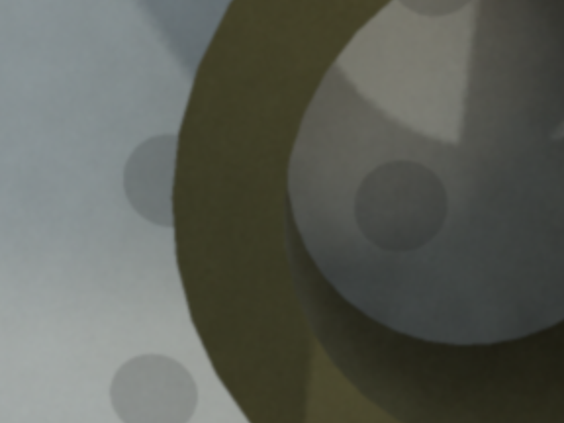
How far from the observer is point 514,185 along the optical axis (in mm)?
168

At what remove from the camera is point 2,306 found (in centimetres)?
17.5

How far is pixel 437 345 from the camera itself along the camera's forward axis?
0.17 metres

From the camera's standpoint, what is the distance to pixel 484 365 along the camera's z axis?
164 millimetres

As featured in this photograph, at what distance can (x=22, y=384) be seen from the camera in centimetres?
17.9

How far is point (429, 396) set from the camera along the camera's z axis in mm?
145
